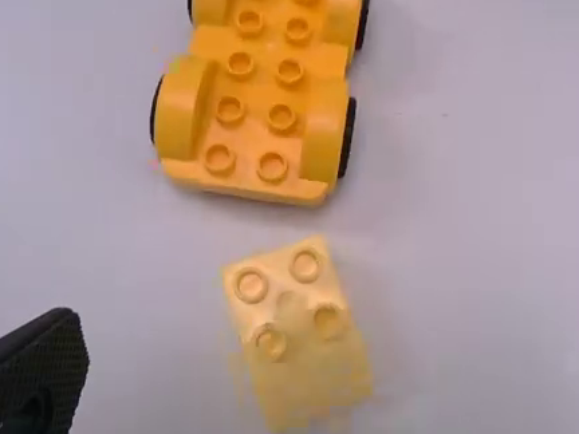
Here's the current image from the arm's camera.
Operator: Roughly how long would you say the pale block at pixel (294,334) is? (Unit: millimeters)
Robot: Around 52 mm.
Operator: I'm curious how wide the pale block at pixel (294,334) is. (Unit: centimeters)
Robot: Around 3.2 cm.
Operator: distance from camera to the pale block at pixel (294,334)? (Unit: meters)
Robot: Around 0.147 m.
